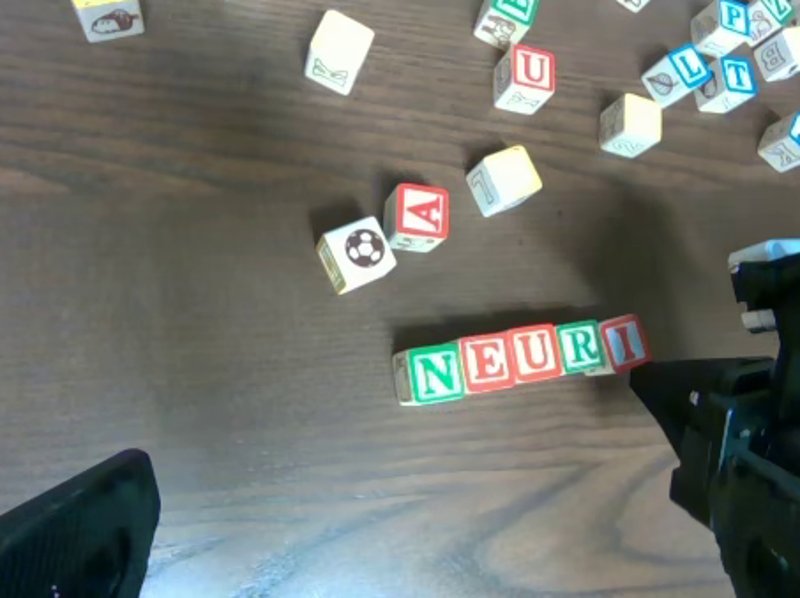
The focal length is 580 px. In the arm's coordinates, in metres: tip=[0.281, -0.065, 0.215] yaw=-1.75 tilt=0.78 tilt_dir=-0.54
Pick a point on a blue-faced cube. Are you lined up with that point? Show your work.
Blue-faced cube: at (730, 89)
Going straight down, the gripper lands at: (283, 449)
Offset right in the image ≈ 0.300 m
Offset up in the image ≈ 0.261 m
Image right, in the arm's axes = (cos(yaw), sin(yaw)) = (cos(-1.75), sin(-1.75)) = (-0.178, -0.984)
Image up, in the arm's axes = (-sin(yaw), cos(yaw)) = (0.984, -0.178)
Move = offset right × image right + offset up × image up = 0.300 × (-0.178, -0.984) + 0.261 × (0.984, -0.178) = (0.203, -0.342) m
Goal = tip + move = (0.281, -0.065) + (0.203, -0.342) = (0.484, -0.407) m
Distance to move = √(0.203² + (-0.342)²) = 0.398 m
Lined up (within 0.02 m)? 0.398 ≥ 0.02, so no
